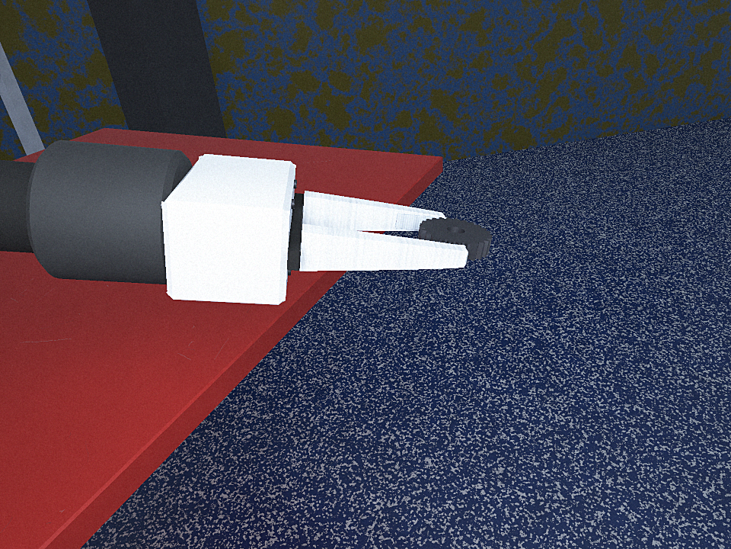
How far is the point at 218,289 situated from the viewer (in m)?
0.243

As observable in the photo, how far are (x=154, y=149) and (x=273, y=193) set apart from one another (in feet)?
0.217

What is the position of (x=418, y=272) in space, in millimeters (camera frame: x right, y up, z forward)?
(204, 7, 1995)

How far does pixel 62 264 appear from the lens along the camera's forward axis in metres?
0.243

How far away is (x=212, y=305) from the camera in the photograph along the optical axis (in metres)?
0.579

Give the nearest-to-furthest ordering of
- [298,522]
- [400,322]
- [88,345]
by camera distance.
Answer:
[88,345], [298,522], [400,322]

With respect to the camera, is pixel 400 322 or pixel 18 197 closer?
pixel 18 197

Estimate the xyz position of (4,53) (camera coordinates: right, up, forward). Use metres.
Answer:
(-1.605, 0.981, 2.301)

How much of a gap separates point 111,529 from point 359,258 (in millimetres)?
1233

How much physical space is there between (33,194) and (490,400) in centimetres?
133.2

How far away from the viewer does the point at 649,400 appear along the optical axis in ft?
4.474

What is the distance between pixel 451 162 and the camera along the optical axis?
9.740 ft

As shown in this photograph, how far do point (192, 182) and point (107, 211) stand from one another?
0.040 meters

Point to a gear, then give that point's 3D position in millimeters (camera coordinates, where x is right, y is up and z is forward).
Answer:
(457, 235), at (50, 21, 280)

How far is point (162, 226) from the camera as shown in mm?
238

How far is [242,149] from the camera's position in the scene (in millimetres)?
1056

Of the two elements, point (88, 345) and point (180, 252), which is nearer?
point (180, 252)

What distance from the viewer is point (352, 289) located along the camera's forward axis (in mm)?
1934
